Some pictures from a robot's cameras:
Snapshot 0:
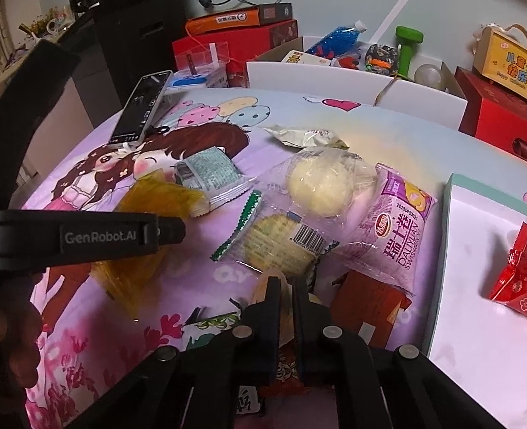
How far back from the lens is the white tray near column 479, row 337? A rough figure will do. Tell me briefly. Looks like 11 centimeters.
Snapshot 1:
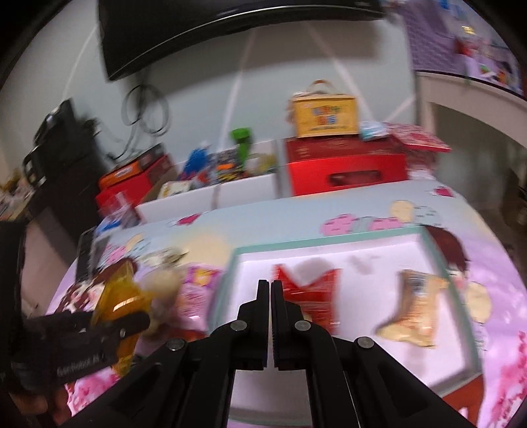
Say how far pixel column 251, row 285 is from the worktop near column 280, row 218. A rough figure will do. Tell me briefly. ~16 centimeters
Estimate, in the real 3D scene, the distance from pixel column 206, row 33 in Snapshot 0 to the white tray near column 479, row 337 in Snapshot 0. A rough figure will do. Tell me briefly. ~77 centimeters
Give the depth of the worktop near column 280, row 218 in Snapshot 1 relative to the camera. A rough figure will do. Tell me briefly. Depth: 38 centimeters.
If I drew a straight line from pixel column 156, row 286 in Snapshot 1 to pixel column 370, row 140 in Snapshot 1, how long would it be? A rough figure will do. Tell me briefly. I get 65 centimeters.
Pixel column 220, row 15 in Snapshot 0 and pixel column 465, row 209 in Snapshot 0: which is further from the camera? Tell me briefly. It's pixel column 220, row 15 in Snapshot 0.
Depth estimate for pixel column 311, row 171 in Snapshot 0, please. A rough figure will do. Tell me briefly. Pixel column 311, row 171 in Snapshot 0 sits about 19 centimeters away.
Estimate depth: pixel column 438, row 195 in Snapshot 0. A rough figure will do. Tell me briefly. About 20 centimeters.
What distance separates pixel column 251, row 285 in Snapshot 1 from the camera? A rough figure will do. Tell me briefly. Close to 28 centimeters.
